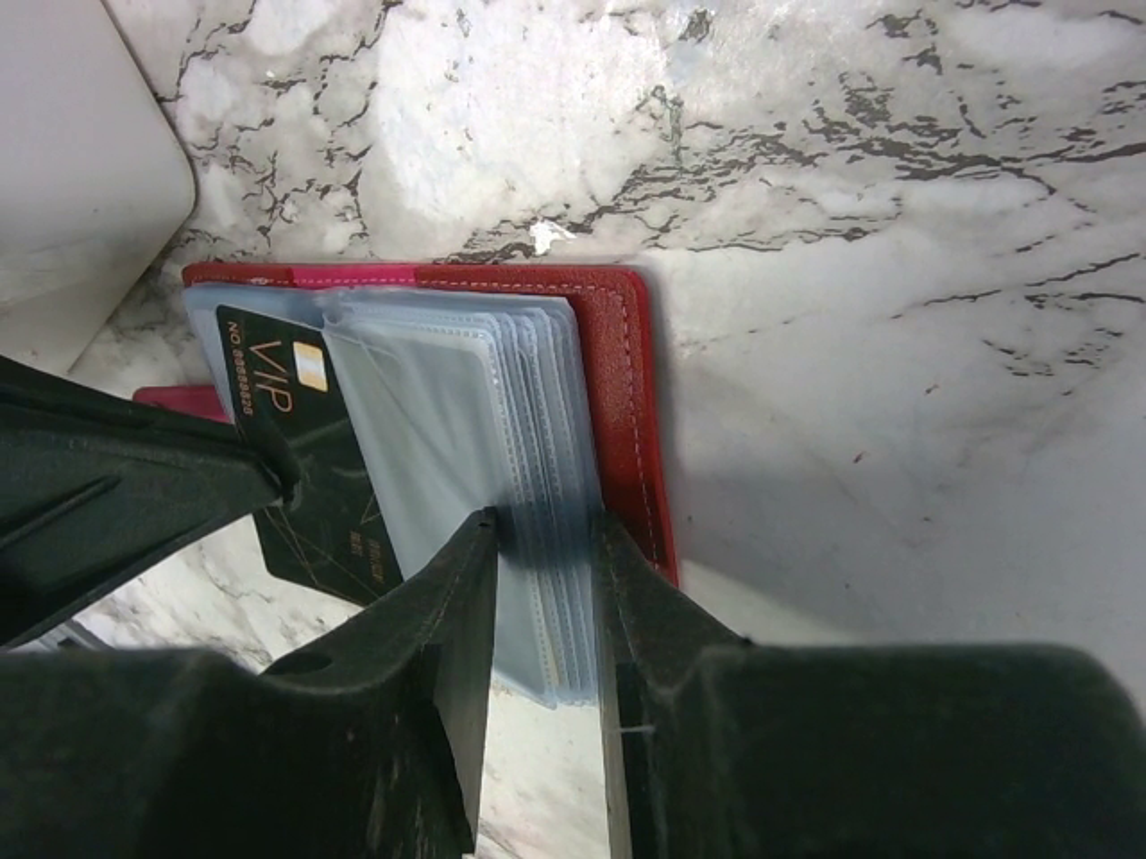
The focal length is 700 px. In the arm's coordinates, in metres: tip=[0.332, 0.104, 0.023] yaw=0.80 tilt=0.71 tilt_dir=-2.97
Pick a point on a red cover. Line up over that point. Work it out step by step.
Red cover: pixel (606, 296)
Spot straight below the gripper: (551, 526)
Gap right in the image ~ 0.010 m
Gap up in the image ~ 0.050 m
Image right, in the arm's axes = (cos(yaw), sin(yaw)) = (cos(0.80), sin(0.80)) = (0.697, 0.717)
Image up, in the arm's axes = (-sin(yaw), cos(yaw)) = (-0.717, 0.697)
Move = gap right * image right + gap up * image up = 0.010 * (0.697, 0.717) + 0.050 * (-0.717, 0.697) = (-0.029, 0.042) m
Goal = tip + move = (0.332, 0.104) + (-0.029, 0.042) = (0.303, 0.146) m
Length of the move = sqrt((-0.029)**2 + 0.042**2) = 0.051 m
Lined up before the move (within 0.02 m)? 0.051 >= 0.02, so no
